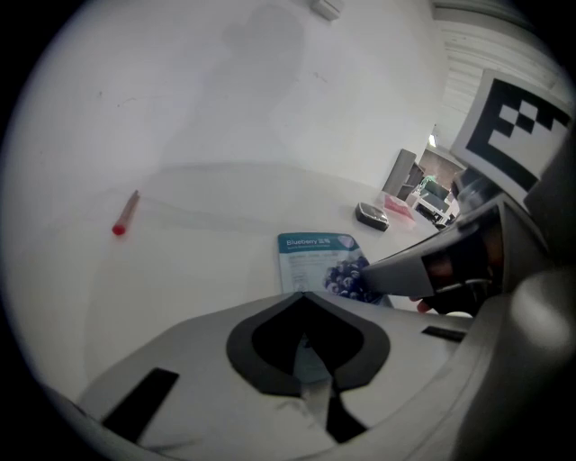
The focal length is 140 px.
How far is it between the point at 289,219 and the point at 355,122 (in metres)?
0.566

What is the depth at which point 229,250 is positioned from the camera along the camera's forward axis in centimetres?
13.1

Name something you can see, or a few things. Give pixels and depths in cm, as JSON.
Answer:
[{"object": "blue packet", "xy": [318, 257], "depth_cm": 14.6}]

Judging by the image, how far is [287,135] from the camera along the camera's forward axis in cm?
38.3

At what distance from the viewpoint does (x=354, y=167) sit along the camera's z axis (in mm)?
617

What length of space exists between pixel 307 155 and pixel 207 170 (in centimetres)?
33.9

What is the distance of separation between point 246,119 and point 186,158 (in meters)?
0.185

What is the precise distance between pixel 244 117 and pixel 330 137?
0.325 m

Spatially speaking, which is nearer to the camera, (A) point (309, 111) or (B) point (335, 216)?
(B) point (335, 216)

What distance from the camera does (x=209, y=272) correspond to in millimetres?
107

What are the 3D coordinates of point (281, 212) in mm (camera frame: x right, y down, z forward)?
(-18, -23, 208)

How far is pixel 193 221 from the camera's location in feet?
0.479

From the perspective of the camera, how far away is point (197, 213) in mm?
158

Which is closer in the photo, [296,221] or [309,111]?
[296,221]

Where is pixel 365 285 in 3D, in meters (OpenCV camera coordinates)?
(0.076, 0.061, 0.126)

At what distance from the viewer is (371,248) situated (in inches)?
7.62

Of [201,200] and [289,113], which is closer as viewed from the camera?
[201,200]

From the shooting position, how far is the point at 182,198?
0.569 feet
